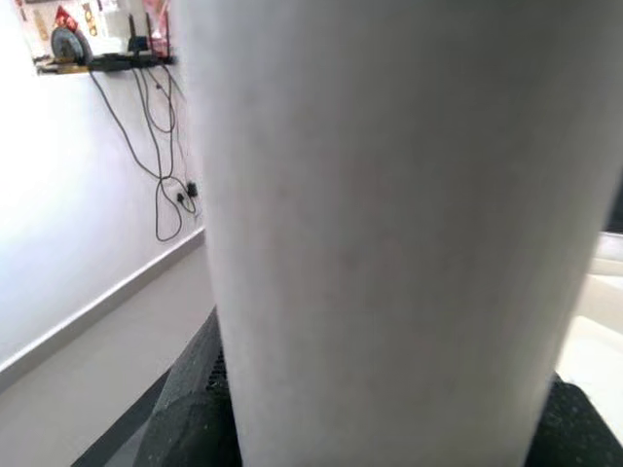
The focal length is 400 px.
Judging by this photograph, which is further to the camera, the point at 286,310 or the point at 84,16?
the point at 84,16

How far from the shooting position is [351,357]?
5.6 cm

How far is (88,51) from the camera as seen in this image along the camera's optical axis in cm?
108.3

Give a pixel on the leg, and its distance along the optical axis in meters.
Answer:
[390, 234], 0.049 meters

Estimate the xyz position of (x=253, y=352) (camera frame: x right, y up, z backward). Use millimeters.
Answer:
(-9, -19, -61)

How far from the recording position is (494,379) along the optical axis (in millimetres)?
58

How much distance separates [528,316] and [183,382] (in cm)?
5.5

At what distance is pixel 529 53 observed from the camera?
1.64 inches

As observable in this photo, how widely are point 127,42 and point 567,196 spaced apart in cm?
133.0

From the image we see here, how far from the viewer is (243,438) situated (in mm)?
64

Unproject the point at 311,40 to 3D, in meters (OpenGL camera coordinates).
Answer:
(0.000, 0.021, -0.042)

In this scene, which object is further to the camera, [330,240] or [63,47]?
[63,47]

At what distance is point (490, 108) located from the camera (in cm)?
4.4

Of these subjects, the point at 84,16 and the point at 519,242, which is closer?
the point at 519,242

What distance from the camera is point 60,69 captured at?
105.6 cm

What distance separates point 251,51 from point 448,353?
0.047m

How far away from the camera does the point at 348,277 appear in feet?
0.169
